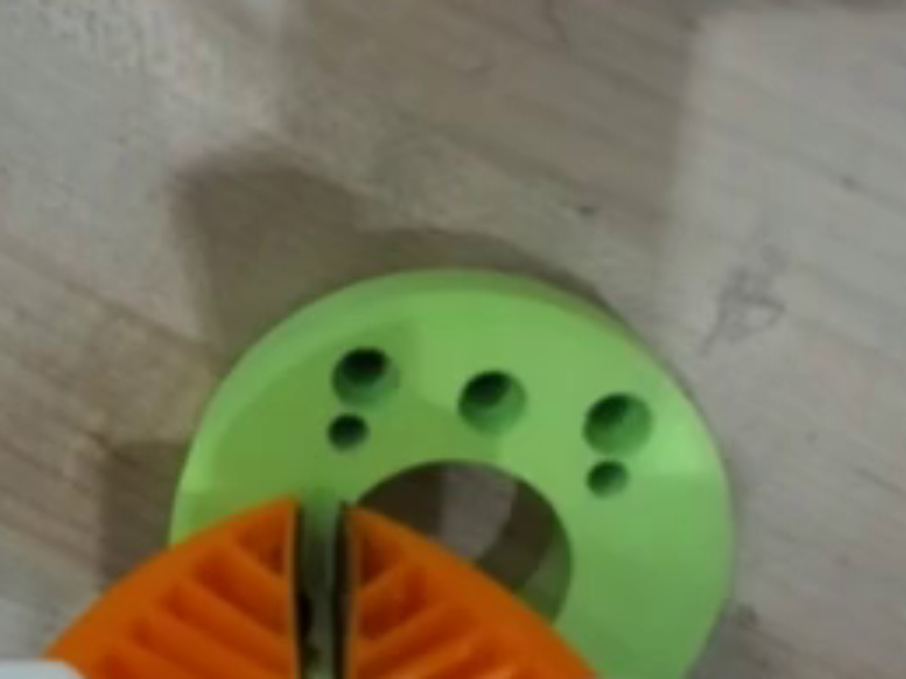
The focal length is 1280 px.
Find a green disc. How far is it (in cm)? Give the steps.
Pixel: (564, 477)
Edge pixels: (233, 373), (733, 532)
Size in pixels = √((733 − 233)² + (532 − 373)²) = 525 px
Real size ≈ 8.9 cm
Distance = focal length × real size ÷ size in pixels = 1280 × 8.9 ÷ 525 = 21.7 cm
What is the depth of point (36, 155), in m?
0.203
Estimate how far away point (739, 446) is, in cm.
22.3
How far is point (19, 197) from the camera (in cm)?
20.6
